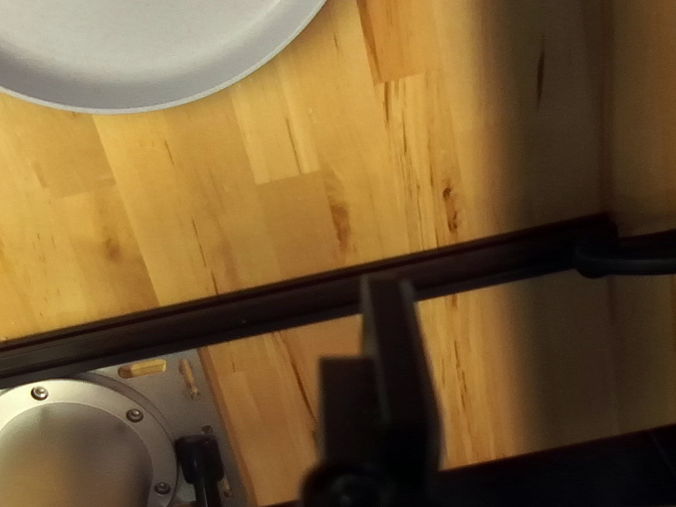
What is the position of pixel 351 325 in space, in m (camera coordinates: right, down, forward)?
(0.008, 0.041, 0.524)

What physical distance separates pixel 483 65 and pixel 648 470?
1.696ft

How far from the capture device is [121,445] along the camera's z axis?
0.498 metres

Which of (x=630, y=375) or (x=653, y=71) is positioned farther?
(x=630, y=375)

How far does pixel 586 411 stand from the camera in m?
0.565

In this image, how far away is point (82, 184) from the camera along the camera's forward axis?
1.588ft

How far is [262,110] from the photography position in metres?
0.474

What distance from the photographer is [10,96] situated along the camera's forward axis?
46.2 centimetres

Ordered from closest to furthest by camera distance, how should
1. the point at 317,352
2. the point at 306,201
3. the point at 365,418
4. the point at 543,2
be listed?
the point at 365,418 → the point at 543,2 → the point at 306,201 → the point at 317,352

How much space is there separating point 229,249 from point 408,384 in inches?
15.60

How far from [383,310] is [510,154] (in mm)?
375

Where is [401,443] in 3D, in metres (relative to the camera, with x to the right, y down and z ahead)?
(0.007, 0.022, 0.107)

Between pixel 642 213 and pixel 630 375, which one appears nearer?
pixel 642 213

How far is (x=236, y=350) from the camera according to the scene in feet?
1.741

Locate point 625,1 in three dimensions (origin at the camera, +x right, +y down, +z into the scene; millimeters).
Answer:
(138, -120, 463)

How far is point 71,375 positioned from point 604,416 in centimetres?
32.0

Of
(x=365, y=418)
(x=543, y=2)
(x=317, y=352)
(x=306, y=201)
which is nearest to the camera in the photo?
(x=365, y=418)

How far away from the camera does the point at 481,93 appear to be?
1.567ft

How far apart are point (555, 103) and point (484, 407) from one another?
0.612ft

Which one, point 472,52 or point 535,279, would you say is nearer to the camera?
point 472,52

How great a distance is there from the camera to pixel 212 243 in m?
0.503

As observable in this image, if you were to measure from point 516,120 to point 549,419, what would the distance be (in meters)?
0.190

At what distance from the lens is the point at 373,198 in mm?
498
